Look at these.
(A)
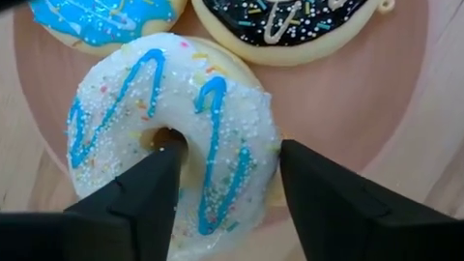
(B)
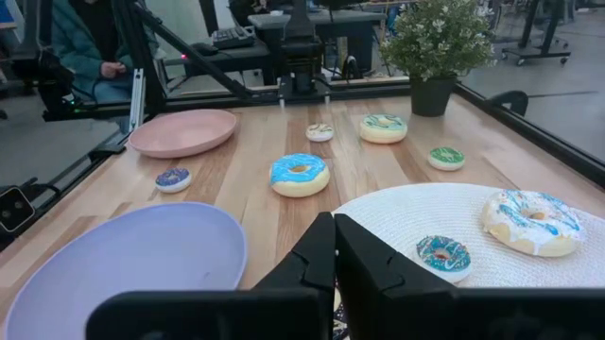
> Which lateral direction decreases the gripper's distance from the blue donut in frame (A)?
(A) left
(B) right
A
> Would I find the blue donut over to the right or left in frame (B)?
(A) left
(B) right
A
